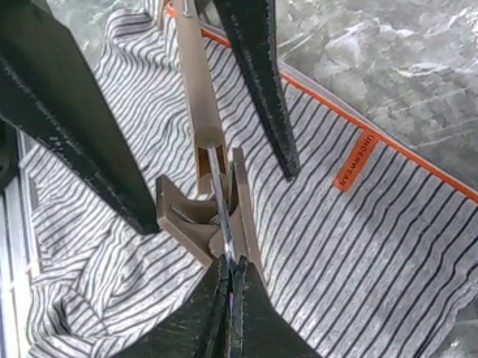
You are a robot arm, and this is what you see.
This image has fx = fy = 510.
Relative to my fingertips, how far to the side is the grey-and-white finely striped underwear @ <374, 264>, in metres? right: 0.058 m
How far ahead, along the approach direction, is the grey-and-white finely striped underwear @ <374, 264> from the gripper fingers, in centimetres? 4.2 cm
